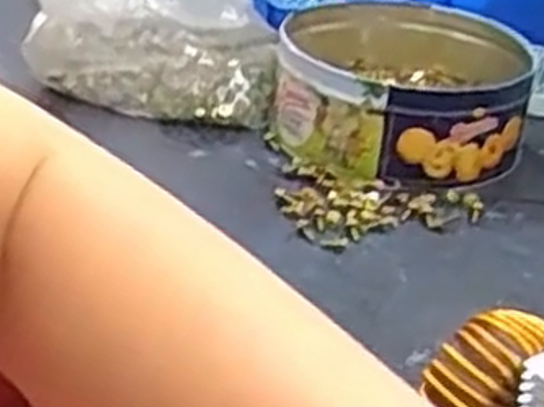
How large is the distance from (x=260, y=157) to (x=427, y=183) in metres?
0.100

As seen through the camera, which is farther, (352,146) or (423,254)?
(352,146)

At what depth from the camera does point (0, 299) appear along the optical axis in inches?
12.70

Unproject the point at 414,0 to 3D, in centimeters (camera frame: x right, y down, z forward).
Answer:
(9.2, -13.2, 72.5)

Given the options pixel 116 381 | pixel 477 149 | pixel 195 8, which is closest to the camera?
pixel 116 381

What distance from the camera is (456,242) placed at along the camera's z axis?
56.4 centimetres

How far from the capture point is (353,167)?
0.608m

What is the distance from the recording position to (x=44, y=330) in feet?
1.031

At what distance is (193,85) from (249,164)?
67mm

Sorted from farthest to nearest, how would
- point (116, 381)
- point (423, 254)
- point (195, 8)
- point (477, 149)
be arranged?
point (195, 8) → point (477, 149) → point (423, 254) → point (116, 381)

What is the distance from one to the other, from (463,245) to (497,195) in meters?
0.052

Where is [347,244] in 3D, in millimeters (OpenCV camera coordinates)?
(37, 20, 553)

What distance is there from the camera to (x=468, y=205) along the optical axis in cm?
59.0

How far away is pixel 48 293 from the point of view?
0.314 m

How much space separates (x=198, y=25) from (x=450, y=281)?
24.3 centimetres

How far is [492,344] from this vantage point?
0.381 metres

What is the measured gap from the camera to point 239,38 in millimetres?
682

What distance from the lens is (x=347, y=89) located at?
594mm

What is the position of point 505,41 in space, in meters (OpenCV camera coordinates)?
(0.144, -0.099, 0.685)

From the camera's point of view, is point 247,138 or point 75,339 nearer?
point 75,339

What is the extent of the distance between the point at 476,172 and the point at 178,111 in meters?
0.183

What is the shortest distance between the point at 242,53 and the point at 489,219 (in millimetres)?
195
